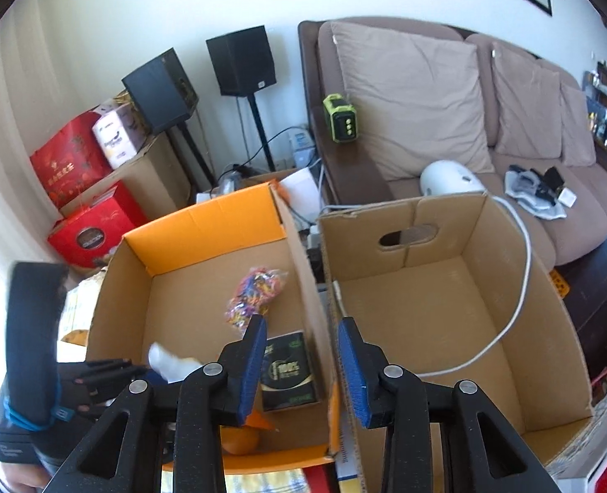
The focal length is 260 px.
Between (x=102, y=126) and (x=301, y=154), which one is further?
(x=301, y=154)

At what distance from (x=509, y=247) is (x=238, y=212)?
0.366m

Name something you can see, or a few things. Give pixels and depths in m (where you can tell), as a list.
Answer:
- bands (255, 296)
- brown sofa (433, 97): 0.612 m
- white cable (527, 271)
- white appliance (449, 178): 0.553 m
- bottle (238, 438): 0.165 m
- tissue pack (288, 372): 0.214 m

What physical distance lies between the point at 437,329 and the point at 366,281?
13.3 cm

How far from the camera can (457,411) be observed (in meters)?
0.054

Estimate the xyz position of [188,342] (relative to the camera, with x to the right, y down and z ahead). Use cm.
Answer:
(-14.4, 12.0, 27.9)

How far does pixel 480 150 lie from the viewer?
67.9cm

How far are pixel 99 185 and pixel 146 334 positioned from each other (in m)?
0.526

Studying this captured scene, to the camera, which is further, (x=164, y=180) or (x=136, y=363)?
(x=164, y=180)

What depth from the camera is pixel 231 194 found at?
309mm

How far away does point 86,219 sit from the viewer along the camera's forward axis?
50.2 cm

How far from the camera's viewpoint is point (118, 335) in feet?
0.805

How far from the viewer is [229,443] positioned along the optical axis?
16.2cm

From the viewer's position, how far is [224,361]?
82 millimetres

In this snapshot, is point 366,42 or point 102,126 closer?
point 102,126

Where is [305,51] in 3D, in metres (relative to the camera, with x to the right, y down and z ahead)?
(0.007, -0.697, 0.718)

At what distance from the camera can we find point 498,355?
0.263 m

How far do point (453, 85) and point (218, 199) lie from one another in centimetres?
80.9
